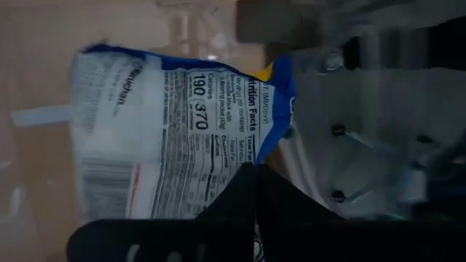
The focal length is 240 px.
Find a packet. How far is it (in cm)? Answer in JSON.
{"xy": [178, 118], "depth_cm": 11.9}
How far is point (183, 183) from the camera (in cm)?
12.0
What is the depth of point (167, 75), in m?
0.12
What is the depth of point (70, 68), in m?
0.14
